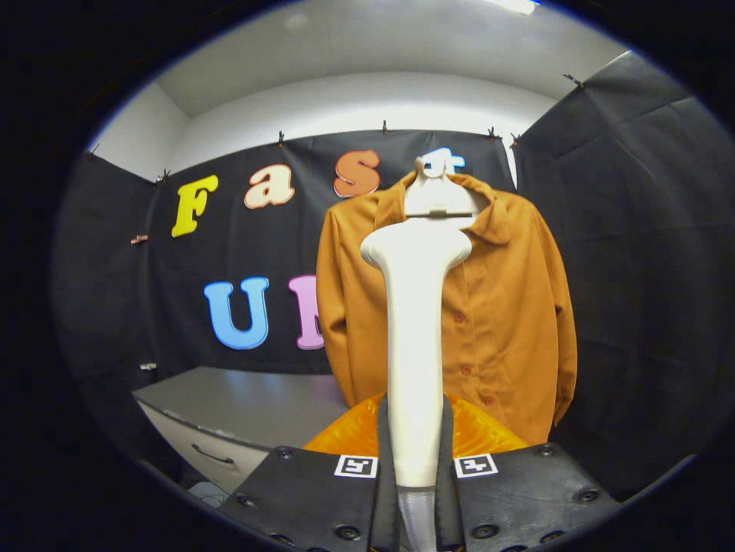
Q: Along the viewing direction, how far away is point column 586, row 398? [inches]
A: The depth is 19.3 inches.
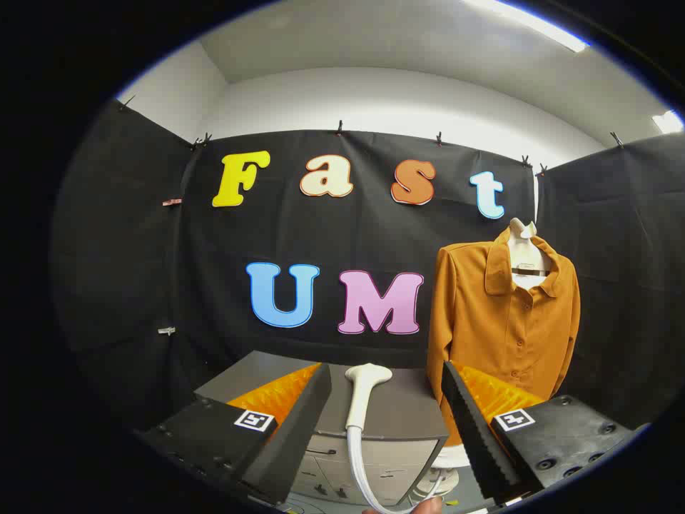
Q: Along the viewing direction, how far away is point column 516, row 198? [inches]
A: The depth is 37.8 inches.
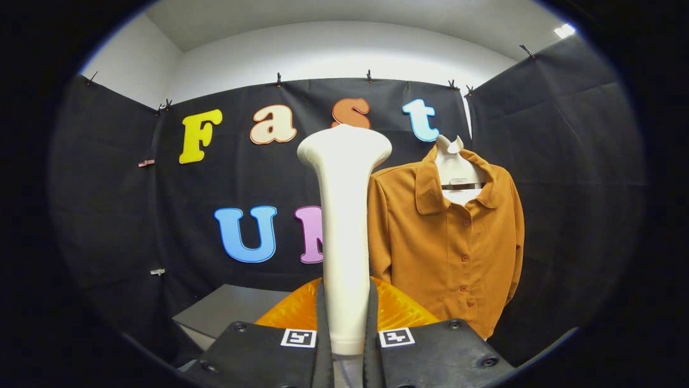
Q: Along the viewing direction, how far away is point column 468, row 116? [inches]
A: The depth is 41.4 inches.
